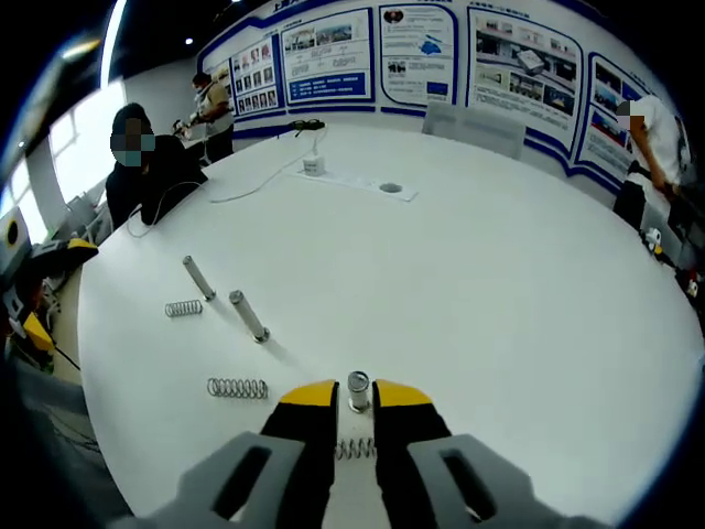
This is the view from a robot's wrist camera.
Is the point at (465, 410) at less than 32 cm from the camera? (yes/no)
Yes
